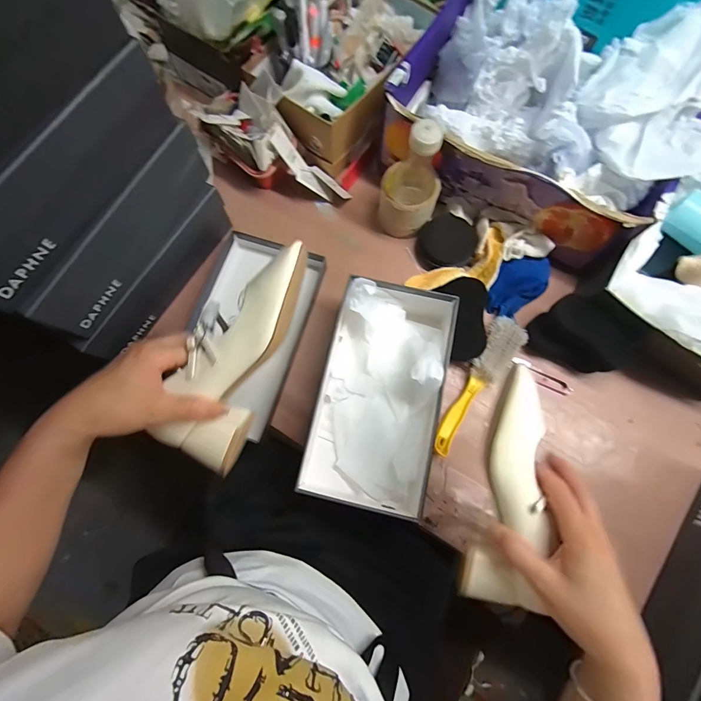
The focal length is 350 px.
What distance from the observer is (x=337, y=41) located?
67.0 cm

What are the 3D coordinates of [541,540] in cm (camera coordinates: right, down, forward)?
(16.6, 16.5, 30.6)

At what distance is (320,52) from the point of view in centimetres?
56.4

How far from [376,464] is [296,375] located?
18.1cm

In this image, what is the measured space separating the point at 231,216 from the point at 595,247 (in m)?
0.583

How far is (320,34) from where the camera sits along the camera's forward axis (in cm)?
55.3

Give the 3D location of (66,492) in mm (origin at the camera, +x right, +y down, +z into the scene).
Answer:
(-246, 123, 296)

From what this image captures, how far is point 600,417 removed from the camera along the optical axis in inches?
20.99

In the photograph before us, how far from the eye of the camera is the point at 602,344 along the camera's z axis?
514 millimetres

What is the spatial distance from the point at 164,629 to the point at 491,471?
28.2 cm

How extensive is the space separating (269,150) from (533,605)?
2.165 feet

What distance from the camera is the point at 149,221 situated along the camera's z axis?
462 mm

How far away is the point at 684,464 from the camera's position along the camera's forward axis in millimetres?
517

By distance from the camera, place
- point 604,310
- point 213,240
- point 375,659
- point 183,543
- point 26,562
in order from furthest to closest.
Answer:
point 213,240
point 604,310
point 183,543
point 375,659
point 26,562

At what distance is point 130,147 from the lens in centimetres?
39.2

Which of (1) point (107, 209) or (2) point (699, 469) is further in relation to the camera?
(2) point (699, 469)

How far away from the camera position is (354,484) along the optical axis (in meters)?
0.494

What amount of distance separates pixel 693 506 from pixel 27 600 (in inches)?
30.80

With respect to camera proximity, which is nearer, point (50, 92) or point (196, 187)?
point (50, 92)

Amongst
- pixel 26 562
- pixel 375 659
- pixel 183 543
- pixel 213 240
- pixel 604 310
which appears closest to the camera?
pixel 26 562

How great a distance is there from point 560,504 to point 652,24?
63.3cm

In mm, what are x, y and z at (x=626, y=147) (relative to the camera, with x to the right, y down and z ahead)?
(349, -257, 454)

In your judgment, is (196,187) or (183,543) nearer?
(183,543)
